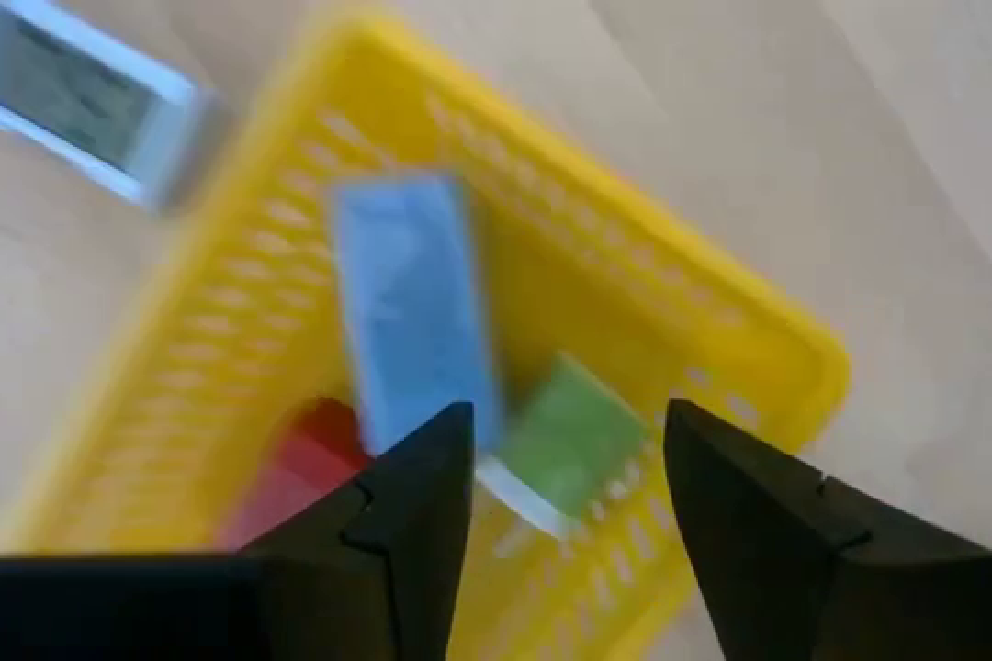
Q: Which is closer to the gripper's fingertips, the green block at (568,437) or the red block at (305,470)?
A: the green block
Q: Should the robot shift its gripper right or left to close the space between the gripper and the light blue block at (408,303)?
A: left
Q: Which way does the light blue block at (408,303) have to go in the picture to reach the red block at (305,470)? Up or down?
A: down
